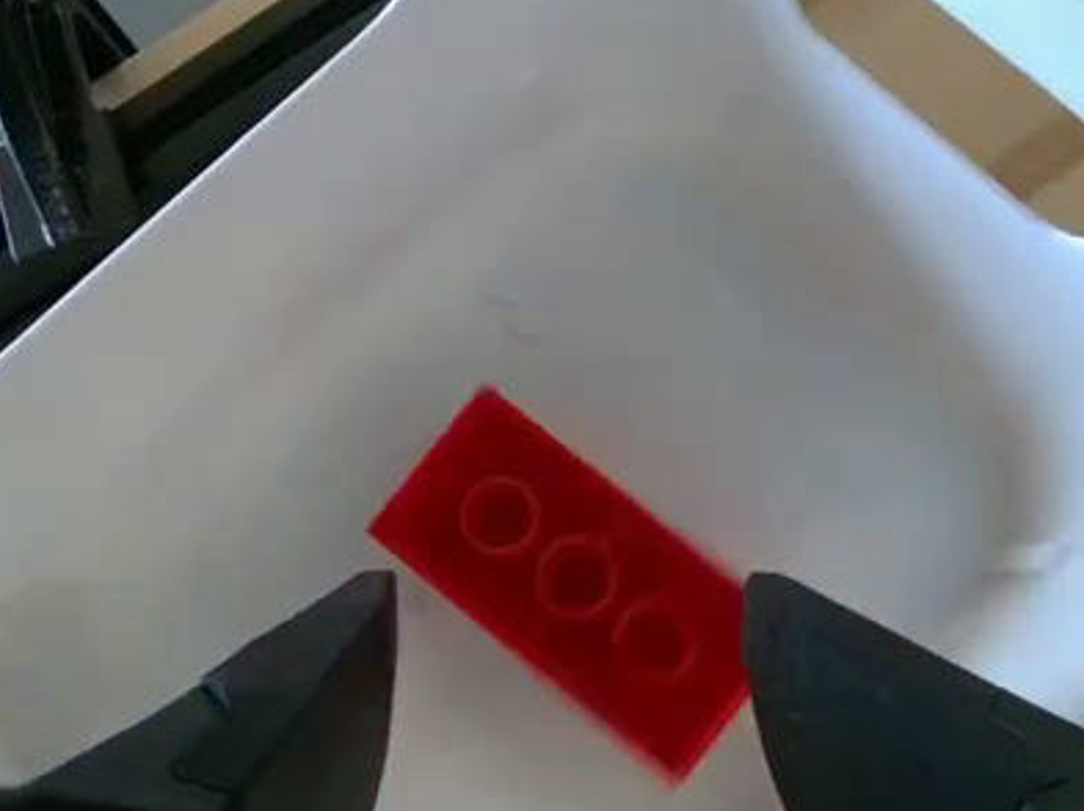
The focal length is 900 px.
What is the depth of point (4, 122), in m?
0.163
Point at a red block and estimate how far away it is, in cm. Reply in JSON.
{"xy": [564, 580], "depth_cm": 14.1}
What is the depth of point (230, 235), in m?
0.144
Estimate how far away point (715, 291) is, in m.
0.173
